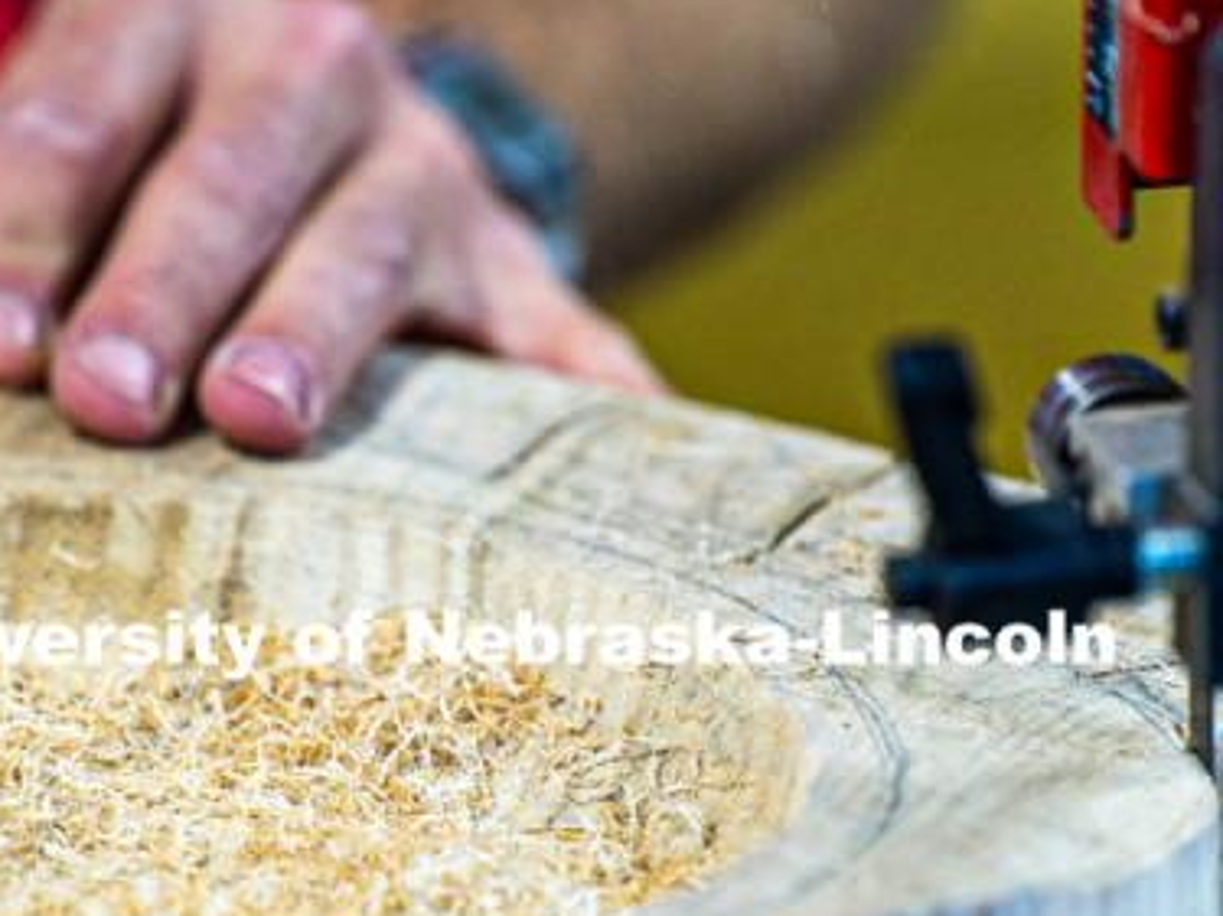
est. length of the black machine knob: 2.1 inches
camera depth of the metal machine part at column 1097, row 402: 30.7 inches
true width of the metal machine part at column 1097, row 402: 1.1 inches
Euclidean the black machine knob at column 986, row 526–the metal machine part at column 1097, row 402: 2.3 inches
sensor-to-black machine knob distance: 28.8 inches
